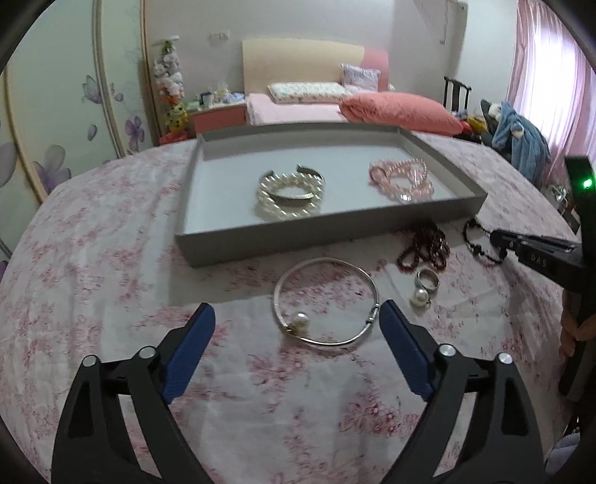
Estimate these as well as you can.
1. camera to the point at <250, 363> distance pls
0.120m
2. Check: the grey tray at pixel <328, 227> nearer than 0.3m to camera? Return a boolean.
true
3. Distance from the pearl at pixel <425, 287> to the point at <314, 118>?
1.409m
